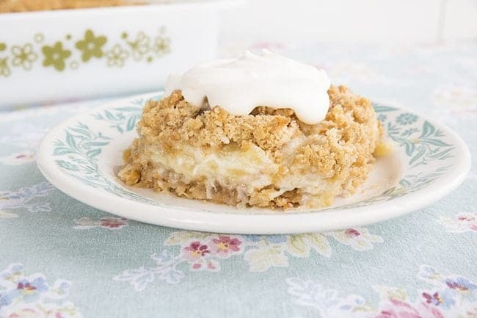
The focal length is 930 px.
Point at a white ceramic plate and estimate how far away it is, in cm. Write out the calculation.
Location: (377, 200)
Edge pixels: (39, 167), (462, 179)
Apparent size = √((462 − 39)² + (179 − 167)²) = 423 px
True size ≈ 17.5 cm
Depth = focal length × true size ÷ apparent size = 930 × 17.5 ÷ 423 = 38.5 cm
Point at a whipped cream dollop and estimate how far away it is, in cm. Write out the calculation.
Location: (257, 85)
Edge pixels: (167, 79), (327, 89)
Apparent size = √((327 − 167)² + (89 − 79)²) = 160 px
True size ≈ 6.7 cm
Depth = focal length × true size ÷ apparent size = 930 × 6.7 ÷ 160 = 38.9 cm
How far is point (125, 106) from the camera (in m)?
0.468
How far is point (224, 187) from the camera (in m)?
0.384
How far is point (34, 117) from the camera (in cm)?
51.7
